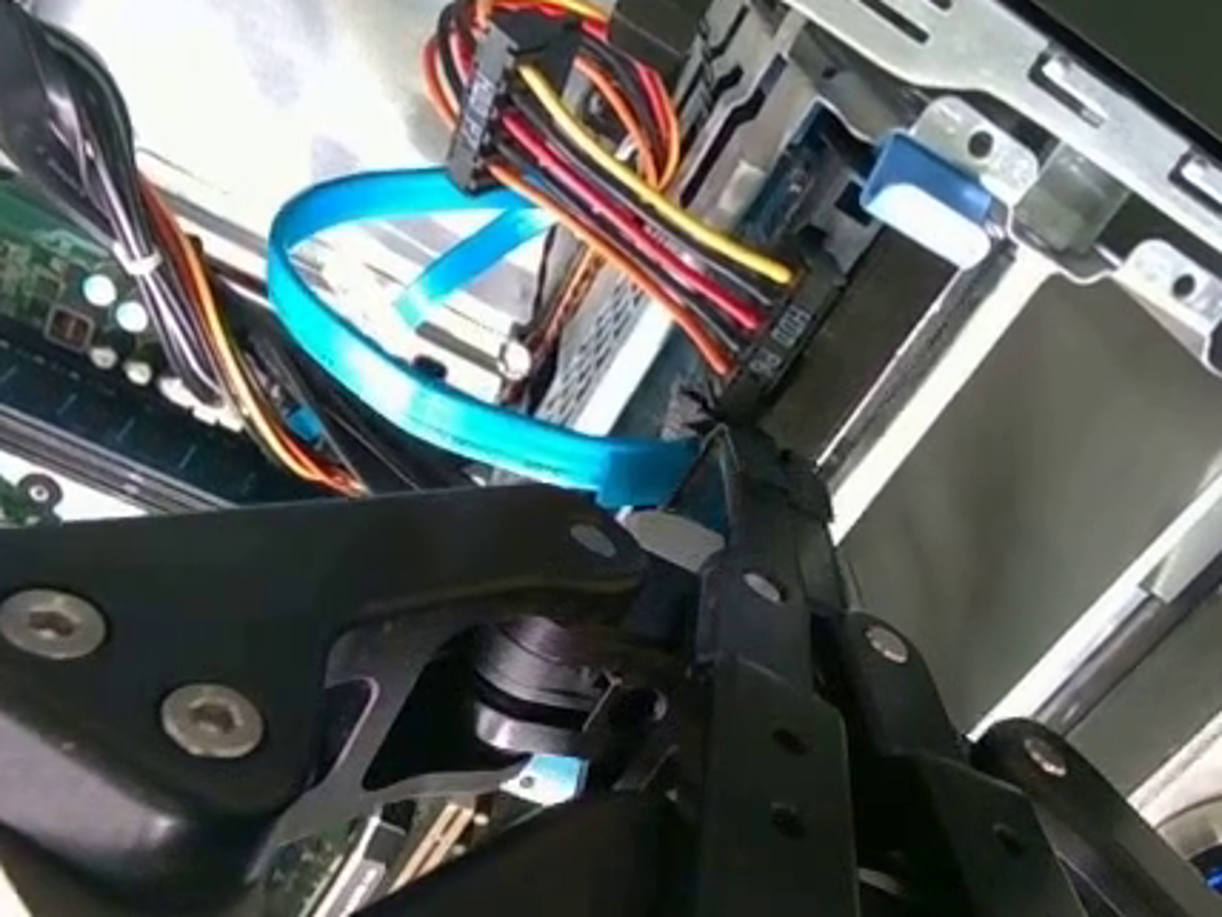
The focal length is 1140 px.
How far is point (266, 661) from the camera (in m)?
0.080
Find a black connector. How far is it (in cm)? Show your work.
Location: (523, 38)
Edges: (449, 179), (549, 19)
Apparent size = sqrt((549 - 449)^2 + (179 - 19)^2) = 189 px
True size ≈ 2.5 cm
Distance = focal length * true size / apparent size = 1140 * 2.5 / 189 = 15.1 cm
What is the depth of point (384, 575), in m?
0.094
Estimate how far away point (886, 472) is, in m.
0.171
